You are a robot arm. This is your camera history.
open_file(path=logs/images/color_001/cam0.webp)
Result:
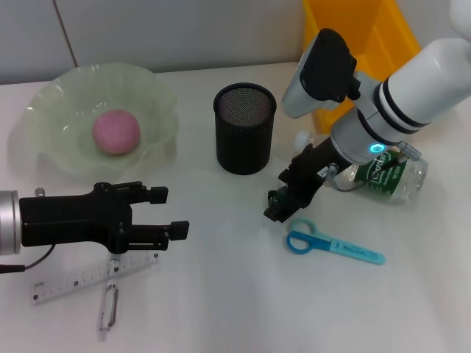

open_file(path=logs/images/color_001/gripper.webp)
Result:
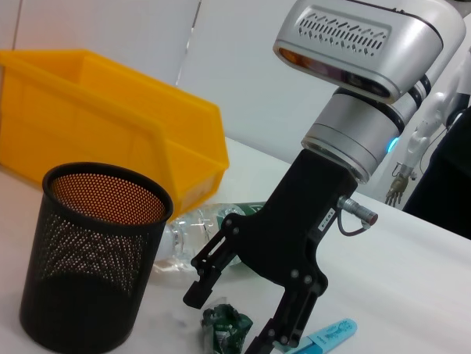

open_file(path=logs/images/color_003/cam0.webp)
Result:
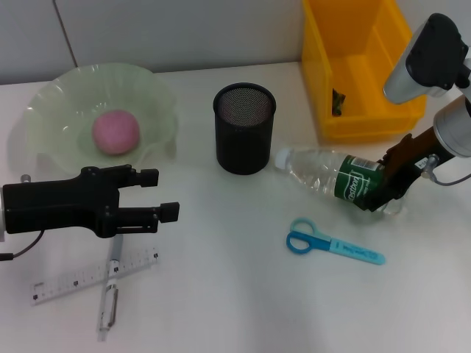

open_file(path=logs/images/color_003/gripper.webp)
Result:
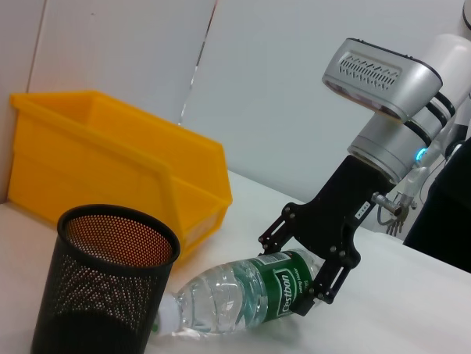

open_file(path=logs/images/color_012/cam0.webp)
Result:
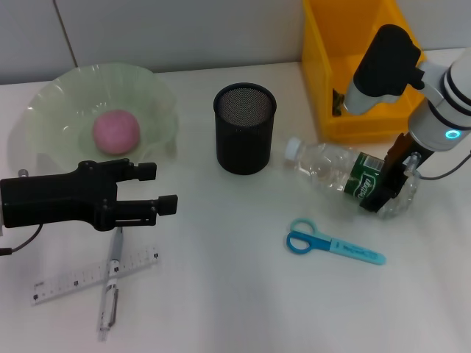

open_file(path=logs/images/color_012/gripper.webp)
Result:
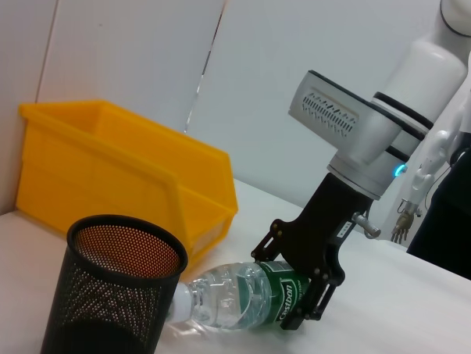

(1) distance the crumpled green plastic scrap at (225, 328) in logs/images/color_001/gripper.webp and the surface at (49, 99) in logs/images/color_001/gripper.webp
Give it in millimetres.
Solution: 267
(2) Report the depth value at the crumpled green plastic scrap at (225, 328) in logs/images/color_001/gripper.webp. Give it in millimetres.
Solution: 341
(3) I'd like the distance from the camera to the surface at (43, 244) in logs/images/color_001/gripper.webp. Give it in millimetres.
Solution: 292
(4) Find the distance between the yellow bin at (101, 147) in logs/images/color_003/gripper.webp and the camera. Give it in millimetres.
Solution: 450
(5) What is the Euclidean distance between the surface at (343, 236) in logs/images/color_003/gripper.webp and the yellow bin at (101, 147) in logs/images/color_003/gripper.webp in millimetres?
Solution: 240
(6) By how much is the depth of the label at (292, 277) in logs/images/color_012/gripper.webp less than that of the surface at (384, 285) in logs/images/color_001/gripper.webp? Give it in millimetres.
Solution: 93
